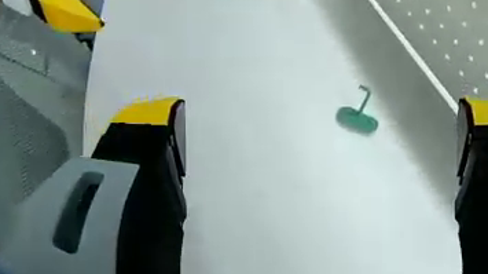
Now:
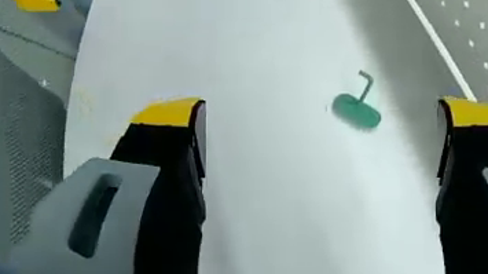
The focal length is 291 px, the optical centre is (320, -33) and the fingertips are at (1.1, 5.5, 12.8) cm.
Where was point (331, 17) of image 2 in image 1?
[322, 44]
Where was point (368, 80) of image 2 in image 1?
[366, 92]
